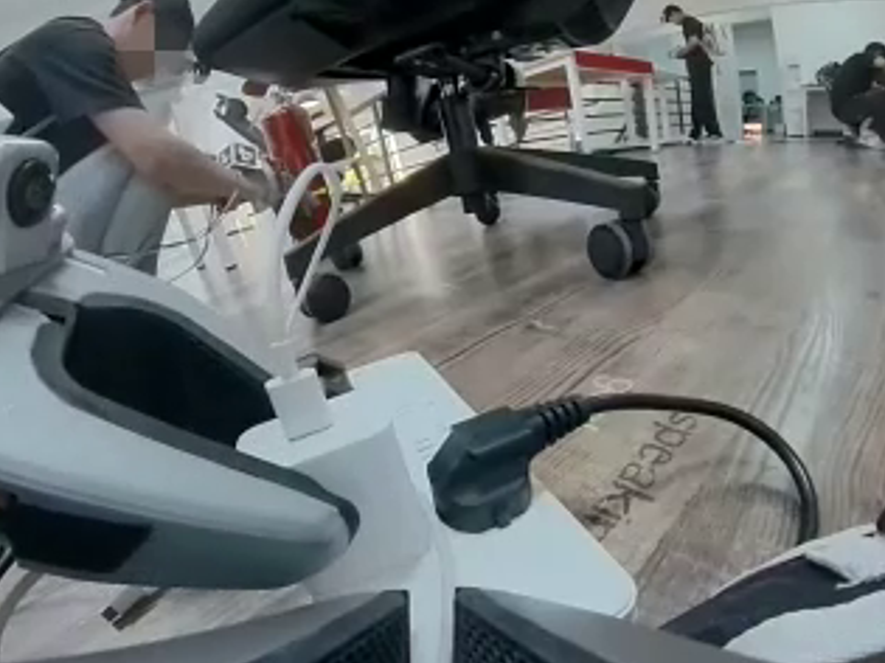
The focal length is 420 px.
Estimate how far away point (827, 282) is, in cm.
31.4
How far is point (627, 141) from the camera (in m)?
3.202
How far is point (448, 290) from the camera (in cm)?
51.8
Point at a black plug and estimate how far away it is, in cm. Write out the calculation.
Location: (481, 484)
Edge pixels: (451, 527), (529, 408)
Size in the image = √((529 − 451)² + (527 − 408)²) = 142 px
Physical size ≈ 4.8 cm
Depth = focal length × physical size / size in the image = 420 × 4.8 / 142 = 14.2 cm
